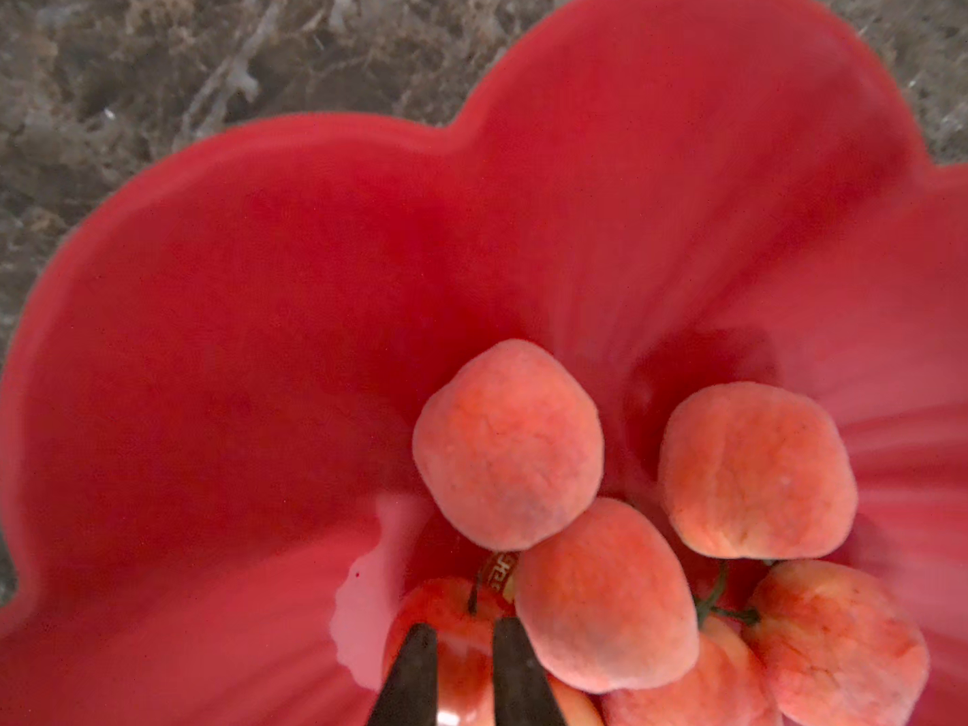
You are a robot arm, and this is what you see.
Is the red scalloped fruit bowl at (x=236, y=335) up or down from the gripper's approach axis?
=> In the tool frame, the vertical direction toward the red scalloped fruit bowl at (x=236, y=335) is up.
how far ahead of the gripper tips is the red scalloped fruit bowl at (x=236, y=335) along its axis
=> To be level with the red scalloped fruit bowl at (x=236, y=335), the gripper must still advance 0.9 cm.
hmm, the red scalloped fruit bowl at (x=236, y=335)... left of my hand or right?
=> The side of the gripper that the red scalloped fruit bowl at (x=236, y=335) is on is the left.
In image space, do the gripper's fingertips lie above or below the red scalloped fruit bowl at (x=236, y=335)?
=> The gripper's fingertips appear below the red scalloped fruit bowl at (x=236, y=335) in the 2D image.
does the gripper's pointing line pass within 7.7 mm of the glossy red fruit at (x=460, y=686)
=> no
